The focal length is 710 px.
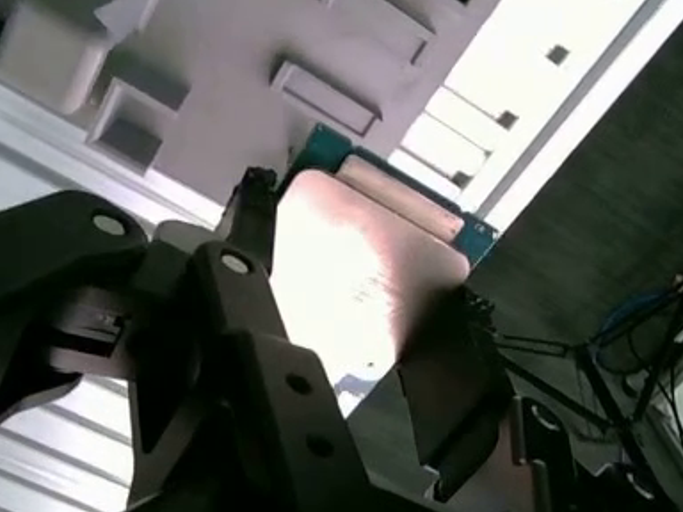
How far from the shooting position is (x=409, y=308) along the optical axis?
0.151m

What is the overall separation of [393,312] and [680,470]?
3.902 ft

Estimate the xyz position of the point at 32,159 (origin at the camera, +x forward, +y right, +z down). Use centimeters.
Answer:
(38.8, -17.1, -5.4)

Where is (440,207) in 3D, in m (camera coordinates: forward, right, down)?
(0.144, 0.020, -0.010)

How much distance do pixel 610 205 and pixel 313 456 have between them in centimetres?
136.6

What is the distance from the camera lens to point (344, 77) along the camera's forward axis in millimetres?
365

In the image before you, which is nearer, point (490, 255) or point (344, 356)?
point (344, 356)

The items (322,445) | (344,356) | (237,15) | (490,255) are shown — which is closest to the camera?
(322,445)

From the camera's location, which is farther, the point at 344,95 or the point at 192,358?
the point at 344,95

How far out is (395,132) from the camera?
38.0 centimetres

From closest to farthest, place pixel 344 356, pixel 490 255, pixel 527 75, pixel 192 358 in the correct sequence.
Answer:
pixel 192 358
pixel 344 356
pixel 527 75
pixel 490 255

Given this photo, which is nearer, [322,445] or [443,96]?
[322,445]

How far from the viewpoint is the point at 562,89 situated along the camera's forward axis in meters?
0.381

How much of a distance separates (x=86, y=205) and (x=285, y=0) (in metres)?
0.270

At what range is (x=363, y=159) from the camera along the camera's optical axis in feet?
0.455

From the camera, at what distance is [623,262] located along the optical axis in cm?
140.0

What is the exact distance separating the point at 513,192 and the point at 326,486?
0.353 metres

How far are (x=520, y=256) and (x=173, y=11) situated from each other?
1.131 m

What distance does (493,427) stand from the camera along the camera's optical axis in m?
0.122

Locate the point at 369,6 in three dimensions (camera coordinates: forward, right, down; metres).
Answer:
(0.340, 0.012, -0.116)

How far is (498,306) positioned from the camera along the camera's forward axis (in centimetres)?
144.1

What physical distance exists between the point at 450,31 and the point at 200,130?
0.447ft

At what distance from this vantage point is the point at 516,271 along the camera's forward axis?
1.403 m
